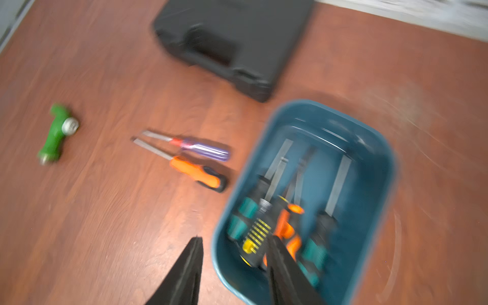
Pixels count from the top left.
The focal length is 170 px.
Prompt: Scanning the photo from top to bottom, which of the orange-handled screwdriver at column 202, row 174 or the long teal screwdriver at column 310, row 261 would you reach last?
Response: the long teal screwdriver

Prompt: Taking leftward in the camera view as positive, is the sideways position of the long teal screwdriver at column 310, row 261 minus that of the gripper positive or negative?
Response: negative

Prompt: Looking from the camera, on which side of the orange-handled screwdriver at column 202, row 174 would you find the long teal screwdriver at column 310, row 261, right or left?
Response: right

